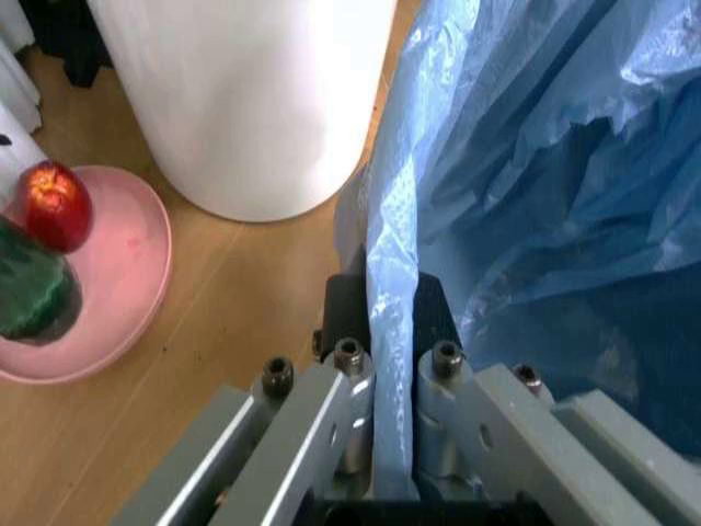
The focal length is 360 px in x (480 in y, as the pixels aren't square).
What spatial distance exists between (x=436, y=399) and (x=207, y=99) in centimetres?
33.2

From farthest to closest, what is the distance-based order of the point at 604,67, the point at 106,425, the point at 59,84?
1. the point at 59,84
2. the point at 106,425
3. the point at 604,67

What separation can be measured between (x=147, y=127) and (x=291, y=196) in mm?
182

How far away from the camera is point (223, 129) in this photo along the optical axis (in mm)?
370

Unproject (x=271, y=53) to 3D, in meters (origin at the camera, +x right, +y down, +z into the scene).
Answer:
(-0.066, -0.137, 0.308)

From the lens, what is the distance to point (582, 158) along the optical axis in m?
0.19

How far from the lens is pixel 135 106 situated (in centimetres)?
41.2

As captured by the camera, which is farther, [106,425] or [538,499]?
[106,425]

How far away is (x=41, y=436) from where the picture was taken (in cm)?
36.9

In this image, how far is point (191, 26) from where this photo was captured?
28.9 centimetres

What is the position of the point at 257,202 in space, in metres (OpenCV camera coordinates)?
(-0.116, -0.060, 0.460)

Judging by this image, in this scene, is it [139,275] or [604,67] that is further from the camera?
[139,275]

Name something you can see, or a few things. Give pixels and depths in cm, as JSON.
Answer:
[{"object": "pink plate", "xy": [115, 279], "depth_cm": 43.3}, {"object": "red apple", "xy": [53, 205], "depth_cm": 38.4}]

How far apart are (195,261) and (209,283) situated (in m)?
0.03

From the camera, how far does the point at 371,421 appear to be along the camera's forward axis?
0.10m

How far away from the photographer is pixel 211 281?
0.46 m

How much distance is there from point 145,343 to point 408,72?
1.374ft

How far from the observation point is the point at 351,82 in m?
0.38
